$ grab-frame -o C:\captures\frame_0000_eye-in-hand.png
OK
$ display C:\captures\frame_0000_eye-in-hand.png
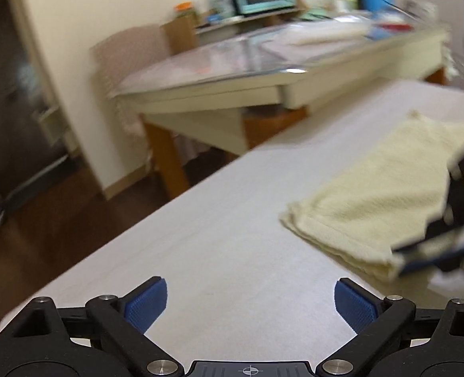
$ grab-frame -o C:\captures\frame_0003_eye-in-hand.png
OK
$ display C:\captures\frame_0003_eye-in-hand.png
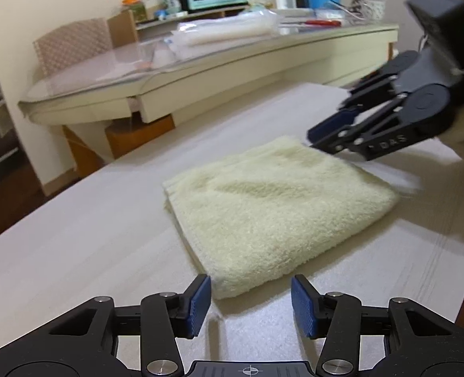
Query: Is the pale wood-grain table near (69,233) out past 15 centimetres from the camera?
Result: Yes
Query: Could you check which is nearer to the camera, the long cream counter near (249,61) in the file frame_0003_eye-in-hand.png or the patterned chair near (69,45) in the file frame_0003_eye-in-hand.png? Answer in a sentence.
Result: The long cream counter is in front.
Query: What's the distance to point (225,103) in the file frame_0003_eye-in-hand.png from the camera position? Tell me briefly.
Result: Estimated at 46.4 centimetres.
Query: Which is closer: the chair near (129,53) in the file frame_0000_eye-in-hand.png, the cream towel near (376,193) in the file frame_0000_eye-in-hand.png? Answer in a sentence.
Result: The cream towel is closest.
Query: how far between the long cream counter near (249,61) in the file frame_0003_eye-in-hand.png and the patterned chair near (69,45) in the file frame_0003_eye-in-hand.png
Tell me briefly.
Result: About 134.8 centimetres, straight-line.
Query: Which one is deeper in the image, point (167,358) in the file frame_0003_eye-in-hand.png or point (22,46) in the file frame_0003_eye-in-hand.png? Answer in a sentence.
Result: The more distant is point (22,46) in the file frame_0003_eye-in-hand.png.
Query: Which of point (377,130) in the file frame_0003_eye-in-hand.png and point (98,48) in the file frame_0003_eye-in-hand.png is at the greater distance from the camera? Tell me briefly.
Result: Looks like point (98,48) in the file frame_0003_eye-in-hand.png.
